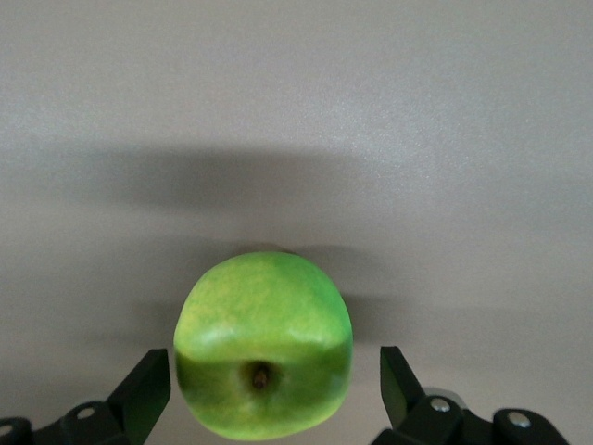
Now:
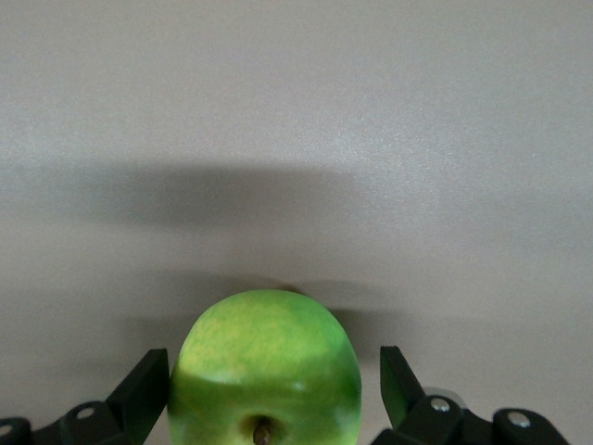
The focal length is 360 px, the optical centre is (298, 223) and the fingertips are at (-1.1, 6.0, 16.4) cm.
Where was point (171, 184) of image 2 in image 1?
[175, 168]
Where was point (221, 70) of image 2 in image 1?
[226, 64]
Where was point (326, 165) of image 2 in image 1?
[330, 150]
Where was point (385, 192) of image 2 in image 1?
[388, 175]
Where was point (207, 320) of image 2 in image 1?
[201, 282]
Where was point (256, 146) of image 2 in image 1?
[260, 133]
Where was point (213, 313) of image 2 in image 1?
[207, 276]
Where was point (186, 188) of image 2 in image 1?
[189, 172]
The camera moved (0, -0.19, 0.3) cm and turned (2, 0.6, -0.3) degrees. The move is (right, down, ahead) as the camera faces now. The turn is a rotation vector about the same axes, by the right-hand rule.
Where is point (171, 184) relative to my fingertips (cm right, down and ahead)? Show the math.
Same point in image 1: (175, 168)
Lens distortion: small
Corrected for the turn = (175, 168) rotated by (-2, -0.6, 0.3) degrees = (172, 180)
Disparity in y = 180 - 184 = -4 px, too small to triangulate
Depth: about 17.9 cm
Right of the camera = (x - centre x) * depth / focal length = (171 - 298) * 17.9 / 360 = -6.3 cm
Down from the camera = (y - centre y) * depth / focal length = (184 - 223) * 17.9 / 360 = -1.9 cm
Offset = (right, down, depth) - fingertips = (-6.3, -1.9, 17.9) - (-1.1, 6.0, 16.4) = (-5.2, -7.9, 1.5) cm
Between the fingers? no
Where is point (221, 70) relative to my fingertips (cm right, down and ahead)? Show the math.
Same point in image 1: (226, 64)
Lens distortion: small
Corrected for the turn = (226, 64) rotated by (-2, -0.6, 0.3) degrees = (224, 78)
Disparity in y = 78 - 70 = 8 px, too small to triangulate
Depth: about 17.2 cm
Right of the camera = (x - centre x) * depth / focal length = (221 - 298) * 17.2 / 360 = -3.7 cm
Down from the camera = (y - centre y) * depth / focal length = (70 - 223) * 17.2 / 360 = -7.3 cm
Offset = (right, down, depth) - fingertips = (-3.7, -7.3, 17.2) - (-1.1, 6.0, 16.4) = (-2.6, -13.3, 0.8) cm
Between the fingers? no
